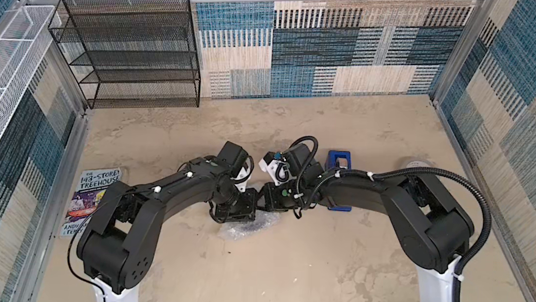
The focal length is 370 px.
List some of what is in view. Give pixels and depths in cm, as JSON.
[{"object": "black mesh shelf rack", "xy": [139, 51], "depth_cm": 112.6}]
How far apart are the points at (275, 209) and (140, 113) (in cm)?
58.3
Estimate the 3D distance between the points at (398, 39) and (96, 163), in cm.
96.2
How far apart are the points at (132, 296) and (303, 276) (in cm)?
42.7
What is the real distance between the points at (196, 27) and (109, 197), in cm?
66.2
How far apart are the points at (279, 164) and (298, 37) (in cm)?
41.0
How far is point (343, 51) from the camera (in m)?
1.147
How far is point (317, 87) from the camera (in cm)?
124.8
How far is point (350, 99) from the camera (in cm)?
124.4
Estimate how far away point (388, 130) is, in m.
1.150
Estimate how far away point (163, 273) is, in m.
0.886
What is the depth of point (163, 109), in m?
1.218
